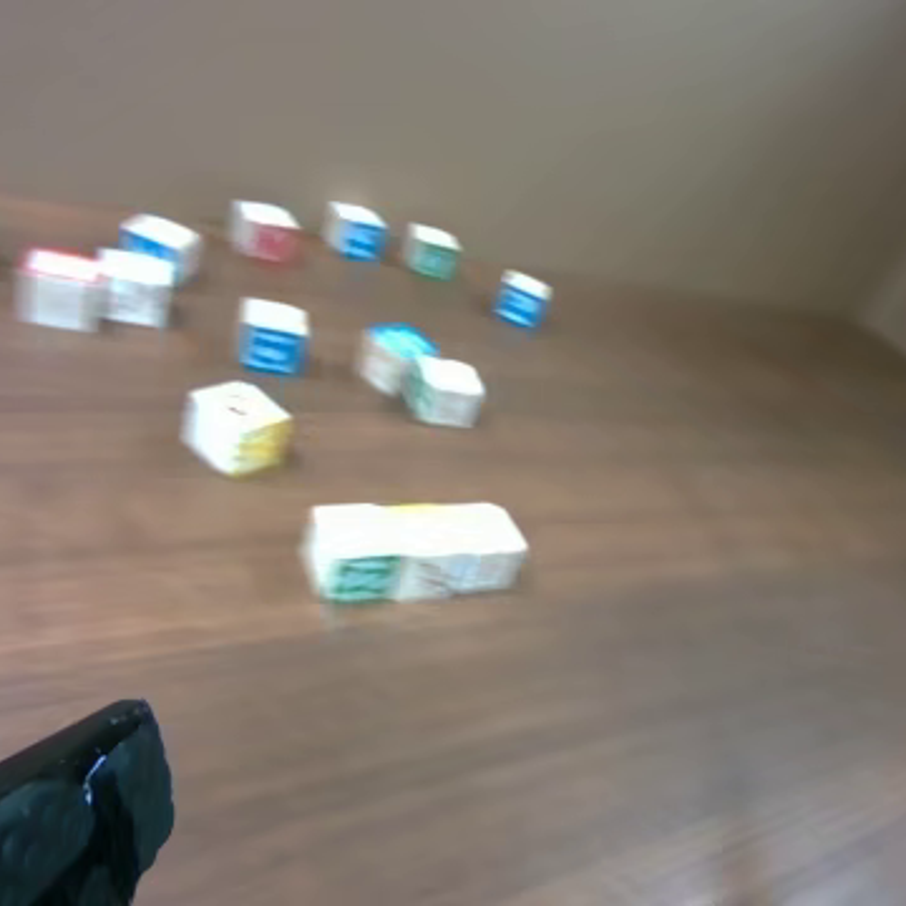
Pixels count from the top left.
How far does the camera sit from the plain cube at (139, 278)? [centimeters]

44.2

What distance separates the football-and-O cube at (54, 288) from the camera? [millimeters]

417

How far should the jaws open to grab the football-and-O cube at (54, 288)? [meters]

0.046

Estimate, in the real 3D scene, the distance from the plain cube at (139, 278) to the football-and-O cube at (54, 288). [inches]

1.6

